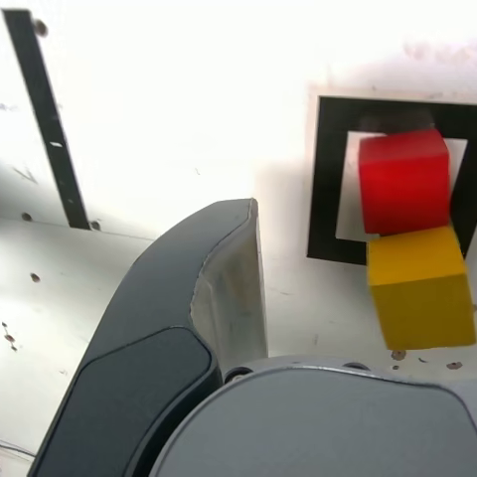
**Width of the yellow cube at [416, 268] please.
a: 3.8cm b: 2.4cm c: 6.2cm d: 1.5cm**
a

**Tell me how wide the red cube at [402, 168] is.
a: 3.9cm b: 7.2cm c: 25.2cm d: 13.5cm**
a

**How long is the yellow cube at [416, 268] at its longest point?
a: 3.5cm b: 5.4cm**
b

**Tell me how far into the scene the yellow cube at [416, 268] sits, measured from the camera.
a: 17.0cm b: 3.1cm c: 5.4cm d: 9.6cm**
a

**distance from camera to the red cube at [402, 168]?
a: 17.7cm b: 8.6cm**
a

